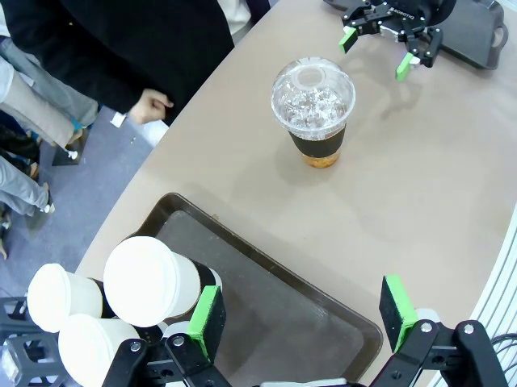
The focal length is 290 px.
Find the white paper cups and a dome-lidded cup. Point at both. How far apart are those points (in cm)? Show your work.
White paper cups: at (149, 278), depth ≈ 25.6 cm
Dome-lidded cup: at (314, 106), depth ≈ 28.0 cm
Offset across the image ≈ 23.1 cm
Depth offset = 28.0 - 25.6 = 2.4 cm
Distance = √(offset across the image² + depth offset²) = √(23.1² + 2.4²) = 23.2 cm
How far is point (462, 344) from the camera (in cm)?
7.3
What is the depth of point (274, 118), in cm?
47.0
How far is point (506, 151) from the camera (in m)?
0.354
